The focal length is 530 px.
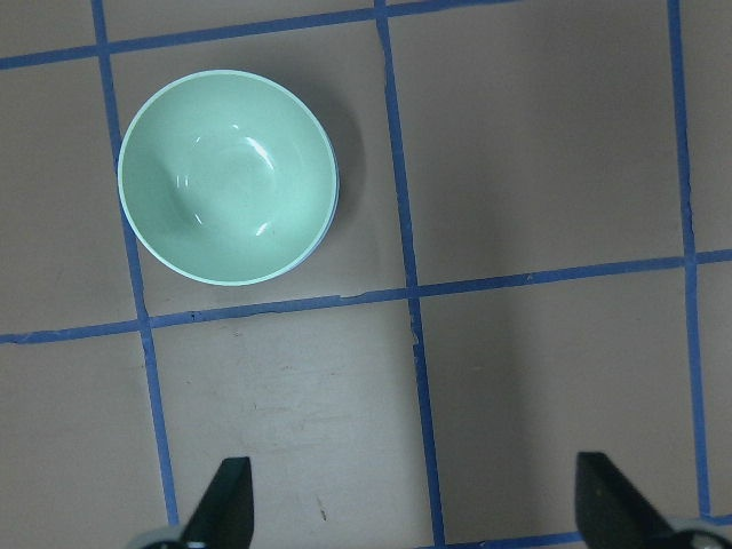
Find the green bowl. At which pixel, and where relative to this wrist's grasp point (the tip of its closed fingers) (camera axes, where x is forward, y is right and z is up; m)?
(223, 176), offset (0.284, -0.134, 0.141)

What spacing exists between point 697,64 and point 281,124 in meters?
0.35

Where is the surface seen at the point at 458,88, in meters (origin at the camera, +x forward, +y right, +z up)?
(0.450, 0.075, 0.160)

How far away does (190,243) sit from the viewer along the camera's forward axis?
421 millimetres

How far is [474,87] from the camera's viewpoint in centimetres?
45.0

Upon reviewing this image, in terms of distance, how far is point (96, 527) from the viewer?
0.49 meters

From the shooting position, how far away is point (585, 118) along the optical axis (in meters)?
0.45

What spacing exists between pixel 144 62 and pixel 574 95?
368mm

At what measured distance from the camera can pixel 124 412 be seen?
48.0 cm

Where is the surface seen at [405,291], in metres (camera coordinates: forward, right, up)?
(0.466, 0.032, -0.013)

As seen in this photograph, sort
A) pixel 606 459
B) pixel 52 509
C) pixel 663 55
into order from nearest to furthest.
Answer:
1. pixel 606 459
2. pixel 663 55
3. pixel 52 509

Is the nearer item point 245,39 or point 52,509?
point 245,39

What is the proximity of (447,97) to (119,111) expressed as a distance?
0.931ft

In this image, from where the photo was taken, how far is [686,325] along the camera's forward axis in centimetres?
46.2

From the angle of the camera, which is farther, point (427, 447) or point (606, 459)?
point (427, 447)

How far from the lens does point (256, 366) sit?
1.559 ft

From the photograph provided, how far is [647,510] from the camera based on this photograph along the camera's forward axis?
113 millimetres

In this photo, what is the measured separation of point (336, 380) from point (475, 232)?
179 mm

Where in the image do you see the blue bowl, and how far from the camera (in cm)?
(328, 211), 38.7 cm
